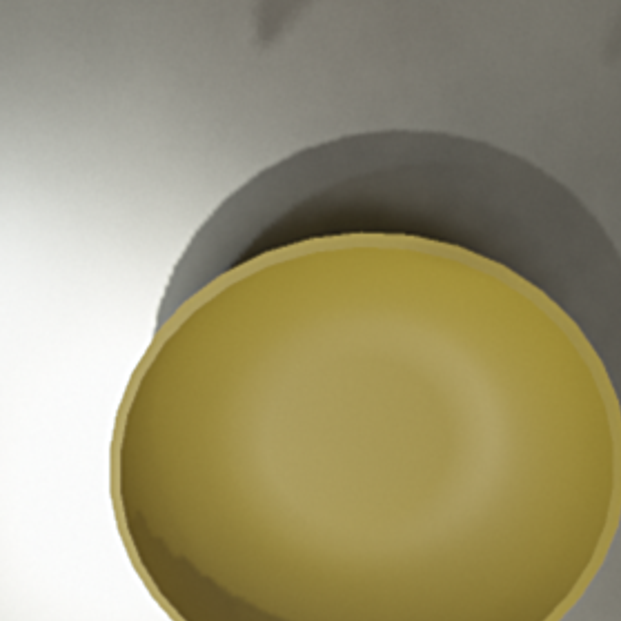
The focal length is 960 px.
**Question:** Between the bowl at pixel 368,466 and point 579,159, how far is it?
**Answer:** 9.3 cm

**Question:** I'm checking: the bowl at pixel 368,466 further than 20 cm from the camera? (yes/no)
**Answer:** Yes

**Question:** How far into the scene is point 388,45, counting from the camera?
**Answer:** 23.1 cm

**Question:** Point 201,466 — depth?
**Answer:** 25.2 cm

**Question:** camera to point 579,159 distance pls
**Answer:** 23.9 cm

